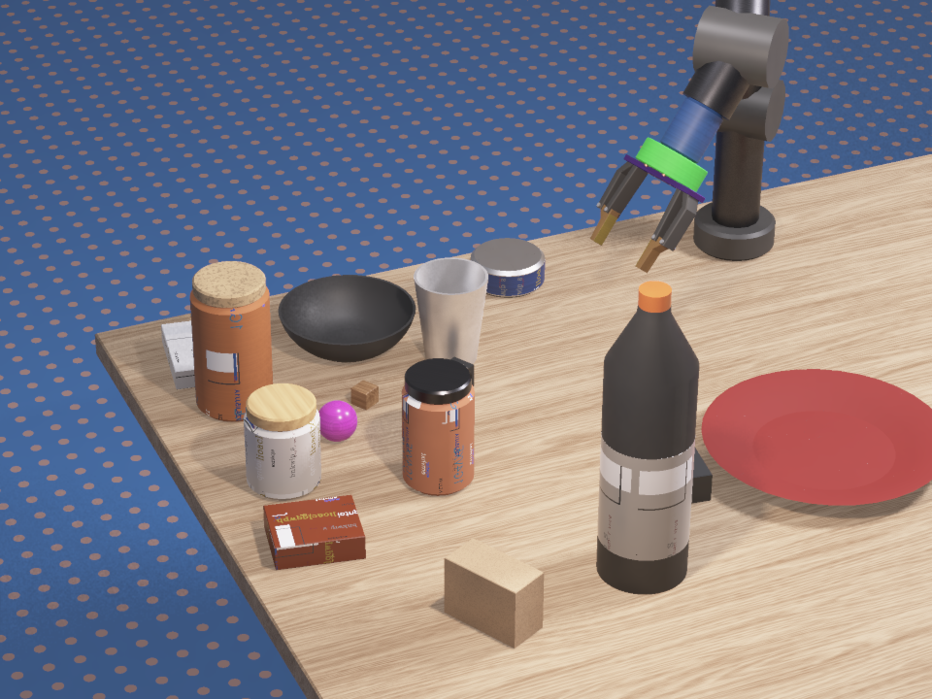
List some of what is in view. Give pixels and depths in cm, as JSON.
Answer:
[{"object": "jar", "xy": [282, 442], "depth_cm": 256.0}]

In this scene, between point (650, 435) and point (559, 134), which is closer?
point (650, 435)

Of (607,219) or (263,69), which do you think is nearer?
(607,219)

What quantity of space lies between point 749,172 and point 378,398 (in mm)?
540

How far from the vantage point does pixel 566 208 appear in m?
4.569

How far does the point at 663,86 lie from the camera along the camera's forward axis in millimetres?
4987

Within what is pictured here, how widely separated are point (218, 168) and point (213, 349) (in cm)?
205.2

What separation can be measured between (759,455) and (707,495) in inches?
3.84

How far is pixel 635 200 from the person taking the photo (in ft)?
15.074

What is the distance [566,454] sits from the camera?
2676 millimetres

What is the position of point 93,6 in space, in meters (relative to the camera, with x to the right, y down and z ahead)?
(-0.759, -0.700, 5.298)

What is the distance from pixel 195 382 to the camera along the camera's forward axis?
8.950ft

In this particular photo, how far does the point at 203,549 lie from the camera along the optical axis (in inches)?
145.58

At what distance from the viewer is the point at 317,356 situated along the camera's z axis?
2811 mm

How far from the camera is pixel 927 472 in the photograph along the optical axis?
2.617 meters

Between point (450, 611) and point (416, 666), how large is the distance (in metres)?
0.081

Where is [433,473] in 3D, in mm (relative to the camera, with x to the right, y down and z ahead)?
(-32, 123, 2590)

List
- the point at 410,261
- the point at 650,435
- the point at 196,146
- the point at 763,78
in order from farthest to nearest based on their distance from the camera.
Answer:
1. the point at 196,146
2. the point at 410,261
3. the point at 763,78
4. the point at 650,435
